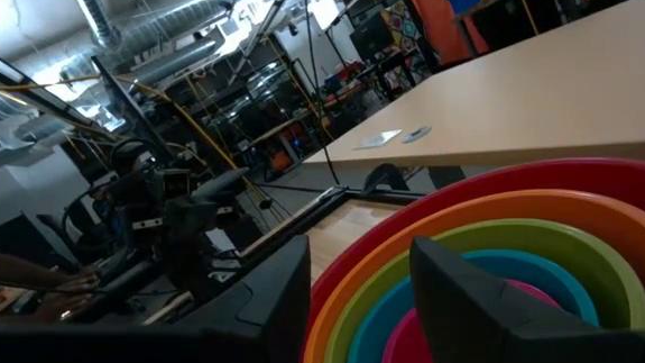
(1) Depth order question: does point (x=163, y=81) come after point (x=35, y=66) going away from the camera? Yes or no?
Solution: Yes
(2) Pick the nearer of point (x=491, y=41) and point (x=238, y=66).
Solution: Point (x=491, y=41)
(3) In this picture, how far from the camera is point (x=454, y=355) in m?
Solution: 0.08 m
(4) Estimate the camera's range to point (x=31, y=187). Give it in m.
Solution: 4.39 m
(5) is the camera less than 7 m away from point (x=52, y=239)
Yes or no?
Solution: Yes
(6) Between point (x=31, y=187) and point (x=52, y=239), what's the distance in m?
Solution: 1.01 m
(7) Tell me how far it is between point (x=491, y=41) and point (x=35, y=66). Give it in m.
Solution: 4.40 m
